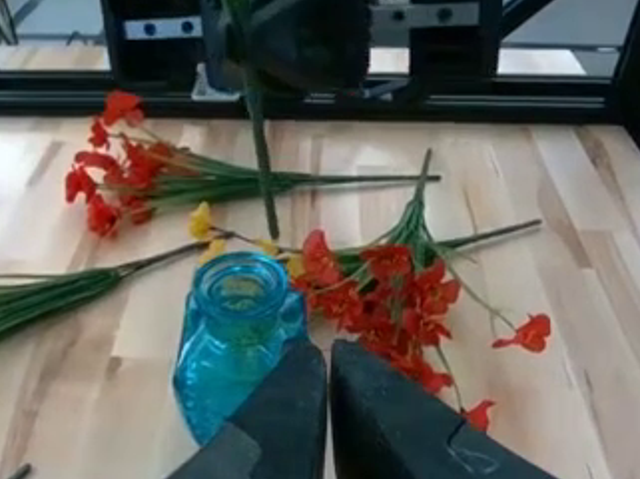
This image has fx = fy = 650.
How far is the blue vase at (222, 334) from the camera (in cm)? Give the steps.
True size ≈ 8.0 cm
Endpoints: (174, 385), (284, 270)
Size in the image = √((284 - 174)² + (385 - 270)²) = 159 px
Distance = focal length · true size / size in the image = 650 · 8.0 / 159 = 32.7 cm
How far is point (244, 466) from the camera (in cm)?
6.4
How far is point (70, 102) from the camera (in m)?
0.694
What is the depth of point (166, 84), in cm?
33.4
